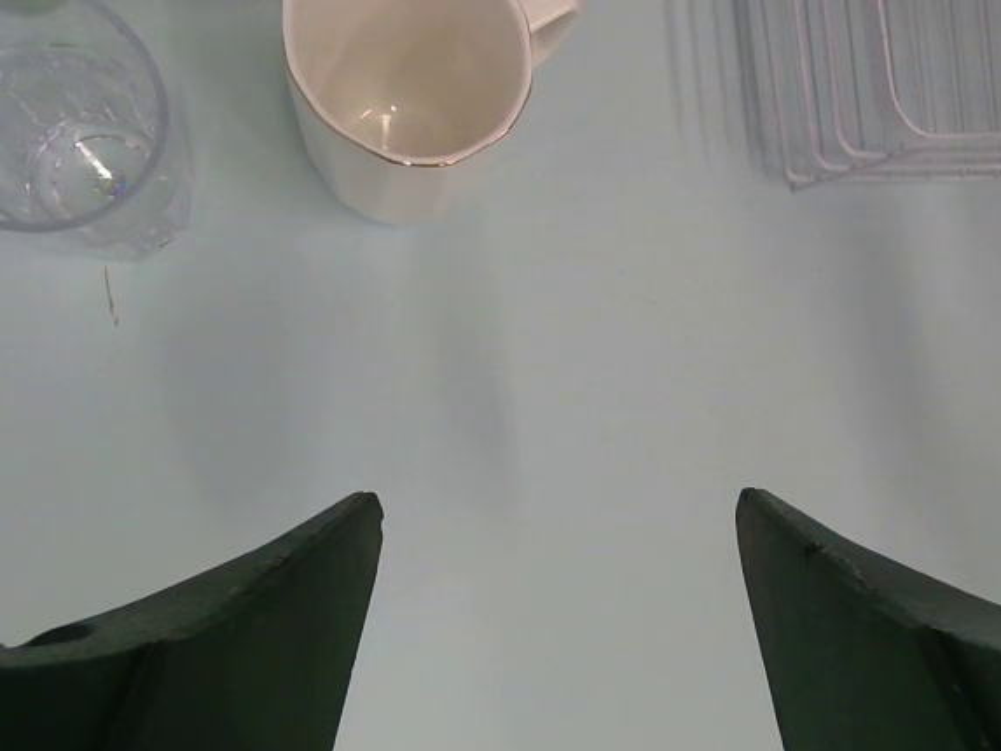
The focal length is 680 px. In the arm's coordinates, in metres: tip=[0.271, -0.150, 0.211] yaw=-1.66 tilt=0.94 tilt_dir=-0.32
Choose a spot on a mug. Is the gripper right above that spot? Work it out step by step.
Mug: pixel (409, 88)
Spot straight below the gripper: (441, 470)
Offset right in the picture ≈ -0.017 m
Offset up in the picture ≈ 0.182 m
Picture right, in the arm's axes = (cos(yaw), sin(yaw)) = (cos(-1.66), sin(-1.66)) = (-0.089, -0.996)
Picture up, in the arm's axes = (-sin(yaw), cos(yaw)) = (0.996, -0.089)
Move = offset right * picture right + offset up * picture up = -0.017 * (-0.089, -0.996) + 0.182 * (0.996, -0.089) = (0.183, 0.001) m
Goal = tip + move = (0.271, -0.150) + (0.183, 0.001) = (0.454, -0.149) m
Length of the move = sqrt(0.183^2 + 0.001^2) = 0.183 m
Lined up (within 0.02 m)? 0.183 >= 0.02, so no
